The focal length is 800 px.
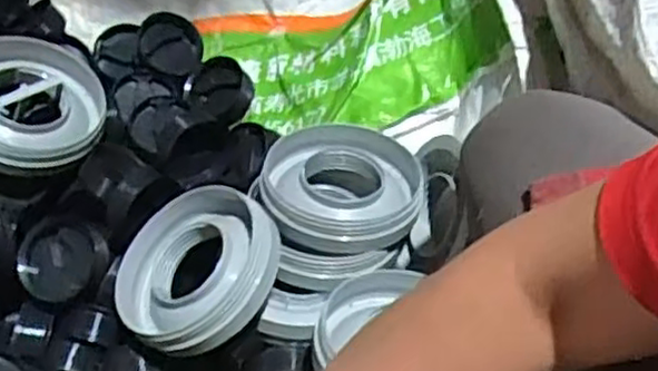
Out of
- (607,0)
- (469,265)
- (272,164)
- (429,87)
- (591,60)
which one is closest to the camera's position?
(469,265)

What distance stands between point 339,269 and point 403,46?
0.847 feet

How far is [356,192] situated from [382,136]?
0.056 meters

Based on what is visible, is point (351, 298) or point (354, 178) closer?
point (351, 298)

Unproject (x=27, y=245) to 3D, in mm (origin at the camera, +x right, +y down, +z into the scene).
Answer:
(-248, 49, 665)

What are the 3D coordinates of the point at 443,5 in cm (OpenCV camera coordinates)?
(10.9, -17.2, 76.5)

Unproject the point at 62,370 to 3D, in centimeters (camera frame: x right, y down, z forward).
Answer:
(-21.6, 15.0, 65.7)

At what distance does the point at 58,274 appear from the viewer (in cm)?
67.6

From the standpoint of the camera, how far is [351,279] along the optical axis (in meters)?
0.635

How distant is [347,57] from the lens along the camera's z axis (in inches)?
31.59

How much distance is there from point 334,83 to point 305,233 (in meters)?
0.202

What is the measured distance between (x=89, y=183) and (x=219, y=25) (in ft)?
0.813

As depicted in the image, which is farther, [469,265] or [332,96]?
[332,96]

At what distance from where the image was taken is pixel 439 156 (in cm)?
67.8

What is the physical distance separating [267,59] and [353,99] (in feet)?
0.447

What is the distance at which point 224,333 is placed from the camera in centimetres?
61.9

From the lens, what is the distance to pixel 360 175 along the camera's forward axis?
71.4cm

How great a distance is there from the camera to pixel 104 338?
659mm

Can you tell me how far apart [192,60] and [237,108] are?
2.75 inches

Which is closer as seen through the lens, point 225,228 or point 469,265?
point 469,265

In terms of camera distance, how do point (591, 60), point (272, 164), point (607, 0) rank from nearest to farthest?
1. point (607, 0)
2. point (591, 60)
3. point (272, 164)

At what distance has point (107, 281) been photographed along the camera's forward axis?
683 mm

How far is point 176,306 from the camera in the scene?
62.2 centimetres
